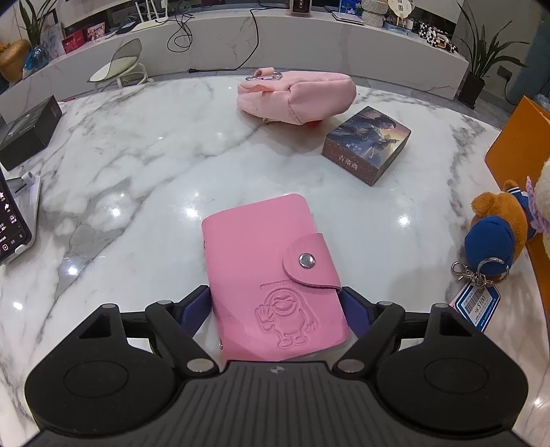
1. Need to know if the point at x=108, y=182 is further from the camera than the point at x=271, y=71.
no
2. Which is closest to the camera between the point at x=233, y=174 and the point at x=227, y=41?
I'd say the point at x=233, y=174.
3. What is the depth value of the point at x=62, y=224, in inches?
Close to 7.3 inches.
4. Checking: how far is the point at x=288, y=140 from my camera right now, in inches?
Close to 9.6 inches.
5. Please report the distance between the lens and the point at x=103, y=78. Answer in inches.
Close to 32.2 inches.
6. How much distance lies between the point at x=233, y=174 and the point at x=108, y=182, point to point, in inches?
Best guess: 5.0 inches.
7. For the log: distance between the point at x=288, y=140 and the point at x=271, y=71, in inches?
Estimated: 3.5 inches.
